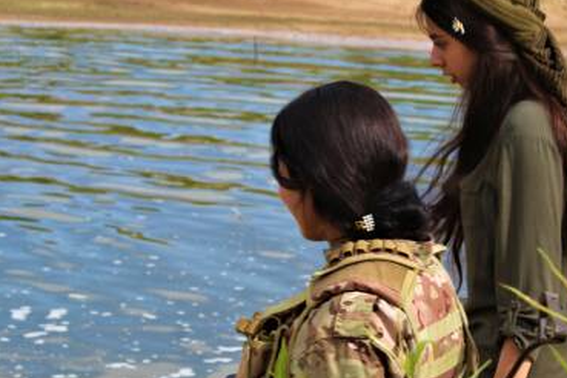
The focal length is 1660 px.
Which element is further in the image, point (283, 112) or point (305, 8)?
point (305, 8)

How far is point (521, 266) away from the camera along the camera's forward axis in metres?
3.07

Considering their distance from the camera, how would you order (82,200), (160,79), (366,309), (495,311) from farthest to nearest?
1. (160,79)
2. (82,200)
3. (495,311)
4. (366,309)

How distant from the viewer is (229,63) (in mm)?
13980

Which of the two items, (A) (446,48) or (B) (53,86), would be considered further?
(B) (53,86)

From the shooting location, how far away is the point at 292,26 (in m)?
16.4

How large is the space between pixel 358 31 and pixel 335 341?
14048 millimetres

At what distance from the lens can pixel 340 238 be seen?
2.57 metres

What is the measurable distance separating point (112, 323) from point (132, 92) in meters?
5.60

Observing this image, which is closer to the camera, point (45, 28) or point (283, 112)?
point (283, 112)

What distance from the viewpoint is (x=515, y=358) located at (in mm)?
3065

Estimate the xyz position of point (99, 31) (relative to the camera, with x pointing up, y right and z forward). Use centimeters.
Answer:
(153, -179, 1609)

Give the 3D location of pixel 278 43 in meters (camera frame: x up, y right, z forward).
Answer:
(1.35, -0.04, 15.44)

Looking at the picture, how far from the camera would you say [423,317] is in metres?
2.49

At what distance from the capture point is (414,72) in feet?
45.4

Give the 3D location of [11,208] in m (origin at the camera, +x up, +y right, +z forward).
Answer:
(-0.10, -1.41, 8.61)

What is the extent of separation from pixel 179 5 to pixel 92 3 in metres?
0.94

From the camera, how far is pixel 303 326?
2405mm

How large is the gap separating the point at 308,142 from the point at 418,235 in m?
0.24

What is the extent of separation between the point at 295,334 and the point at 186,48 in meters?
12.7

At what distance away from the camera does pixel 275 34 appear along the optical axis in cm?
1602

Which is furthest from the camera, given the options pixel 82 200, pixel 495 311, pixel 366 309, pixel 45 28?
pixel 45 28

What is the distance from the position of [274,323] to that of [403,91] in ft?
33.7
